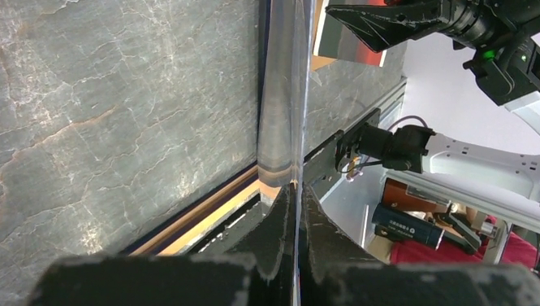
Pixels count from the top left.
Prompt: How much further from the lens than point (59, 158) is the wooden rail located at (195, 224)? Tell me briefly.
Response: 11.8 centimetres.

Prompt: Would you say point (233, 127) sits under 90 centimetres away from the camera? Answer yes or no.
Response: Yes.

Prompt: Is point (162, 50) less than 56 centimetres from the camera? Answer yes or no.
Response: Yes.

Prompt: How far from the camera would you say point (446, 185) is? Tell me briefly.
Response: Somewhere near 96.9 centimetres.

Prompt: What's the straight distance from point (24, 126) over to the wooden rail located at (195, 224)? Tell me briefly.
Response: 18.2 centimetres or so.

